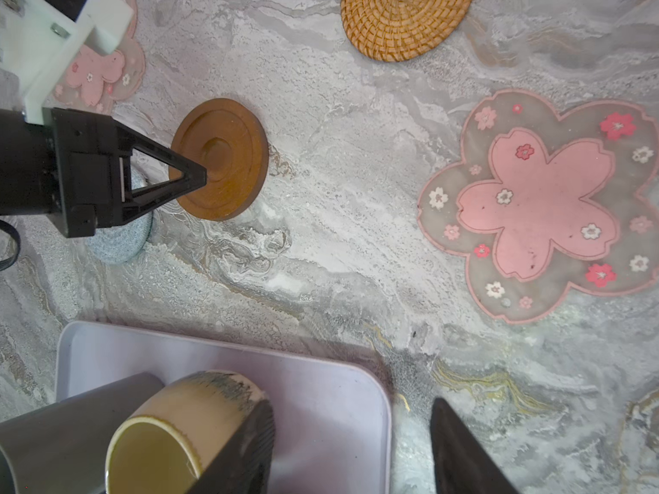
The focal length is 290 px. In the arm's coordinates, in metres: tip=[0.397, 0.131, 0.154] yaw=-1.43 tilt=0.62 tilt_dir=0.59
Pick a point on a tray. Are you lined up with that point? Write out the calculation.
Tray: pixel (331, 402)
Going straight down, the gripper lands at: (400, 333)
Offset right in the picture ≈ -0.057 m
Offset up in the picture ≈ -0.056 m
Picture right, in the arm's axes = (cos(yaw), sin(yaw)) = (cos(-1.43), sin(-1.43)) = (0.140, -0.990)
Picture up, in the arm's axes = (-sin(yaw), cos(yaw)) = (0.990, 0.140)
Move = offset right × picture right + offset up × picture up = -0.057 × (0.140, -0.990) + (-0.056) × (0.990, 0.140) = (-0.063, 0.049) m
New position = tip + move = (0.397, 0.131) + (-0.063, 0.049) = (0.334, 0.180) m
Distance to move = √((-0.063)² + 0.049²) = 0.080 m
Lined up (within 0.02 m)? 0.080 ≥ 0.02, so no
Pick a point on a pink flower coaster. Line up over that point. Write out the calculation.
Pink flower coaster: pixel (540, 208)
Going straight down, the gripper lands at: (400, 333)
Offset right in the picture ≈ 0.100 m
Offset up in the picture ≈ 0.086 m
Picture right, in the arm's axes = (cos(yaw), sin(yaw)) = (cos(-1.43), sin(-1.43)) = (0.140, -0.990)
Picture up, in the arm's axes = (-sin(yaw), cos(yaw)) = (0.990, 0.140)
Move = offset right × picture right + offset up × picture up = 0.100 × (0.140, -0.990) + 0.086 × (0.990, 0.140) = (0.099, -0.087) m
New position = tip + move = (0.397, 0.131) + (0.099, -0.087) = (0.496, 0.044) m
Distance to move = √(0.099² + (-0.087)²) = 0.132 m
Lined up to begin with (within 0.02 m)? 0.132 ≥ 0.02, so no
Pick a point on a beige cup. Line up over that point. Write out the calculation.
Beige cup: pixel (171, 456)
Going straight down, the gripper lands at: (400, 333)
Offset right in the picture ≈ -0.172 m
Offset up in the picture ≈ -0.088 m
Picture right, in the arm's axes = (cos(yaw), sin(yaw)) = (cos(-1.43), sin(-1.43)) = (0.140, -0.990)
Picture up, in the arm's axes = (-sin(yaw), cos(yaw)) = (0.990, 0.140)
Move = offset right × picture right + offset up × picture up = -0.172 × (0.140, -0.990) + (-0.088) × (0.990, 0.140) = (-0.111, 0.158) m
New position = tip + move = (0.397, 0.131) + (-0.111, 0.158) = (0.286, 0.289) m
Distance to move = √((-0.111)² + 0.158²) = 0.193 m
Lined up to begin with (within 0.02 m)? 0.193 ≥ 0.02, so no
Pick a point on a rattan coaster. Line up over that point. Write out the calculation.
Rattan coaster: pixel (394, 29)
Going straight down, the gripper lands at: (400, 333)
Offset right in the picture ≈ 0.003 m
Offset up in the picture ≈ 0.227 m
Picture right, in the arm's axes = (cos(yaw), sin(yaw)) = (cos(-1.43), sin(-1.43)) = (0.140, -0.990)
Picture up, in the arm's axes = (-sin(yaw), cos(yaw)) = (0.990, 0.140)
Move = offset right × picture right + offset up × picture up = 0.003 × (0.140, -0.990) + 0.227 × (0.990, 0.140) = (0.225, 0.029) m
New position = tip + move = (0.397, 0.131) + (0.225, 0.029) = (0.622, 0.160) m
Distance to move = √(0.225² + 0.029²) = 0.227 m
Lined up to begin with (within 0.02 m)? 0.227 ≥ 0.02, so no
